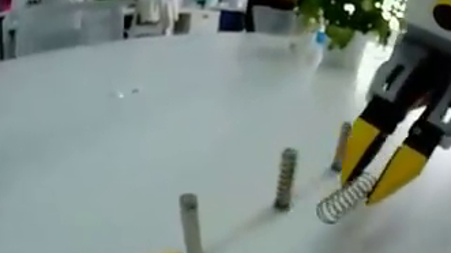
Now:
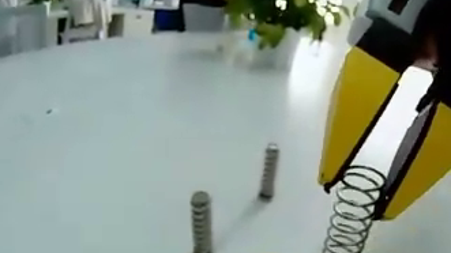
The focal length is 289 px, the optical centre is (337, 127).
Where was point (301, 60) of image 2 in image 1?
[368, 61]
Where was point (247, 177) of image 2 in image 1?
[321, 153]
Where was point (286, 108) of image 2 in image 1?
[355, 102]
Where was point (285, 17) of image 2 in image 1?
[353, 20]
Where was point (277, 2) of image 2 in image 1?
[345, 6]
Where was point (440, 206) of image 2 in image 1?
out of view
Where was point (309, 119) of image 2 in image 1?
hidden
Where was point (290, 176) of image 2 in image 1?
hidden
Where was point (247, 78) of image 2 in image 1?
[317, 75]
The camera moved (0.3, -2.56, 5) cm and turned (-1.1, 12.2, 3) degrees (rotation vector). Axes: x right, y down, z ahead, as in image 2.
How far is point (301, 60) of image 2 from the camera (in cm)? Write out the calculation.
Same point in image 1: (368, 61)
Lens distortion: small
With the camera's turn undone = (368, 61) rotated by (1.1, -12.2, -3) degrees = (303, 55)
Shift in y = 55 − 60 = -5 px, too small to triangulate
Depth by eye ≈ 107.9 cm
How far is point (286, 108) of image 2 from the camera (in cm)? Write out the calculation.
Same point in image 1: (355, 102)
Lens distortion: small
With the camera's turn undone = (355, 102) rotated by (1.1, -12.2, -3) degrees = (292, 97)
Shift in y = 97 − 108 = -11 px
Pixels from centre = 97 − 127 = -30 px
Depth = (focal length × move down − pixels from centre × move ahead) ÷ shift = (289 × (-2.56) − (-30) × 5) ÷ (-11) = (-739.84 − (-150)) ÷ (-11) = -589.84 ÷ (-11) = 53.6 cm
